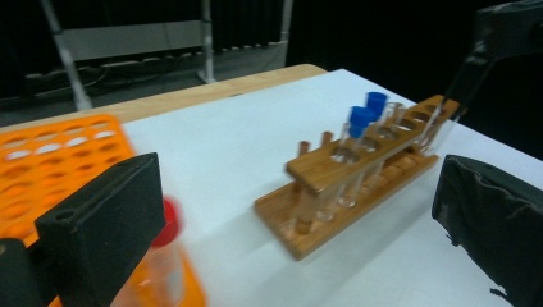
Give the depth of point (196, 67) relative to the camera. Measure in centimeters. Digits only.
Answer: 206.1
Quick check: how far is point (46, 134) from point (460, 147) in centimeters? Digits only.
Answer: 50.6
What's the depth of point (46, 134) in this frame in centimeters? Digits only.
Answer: 26.4
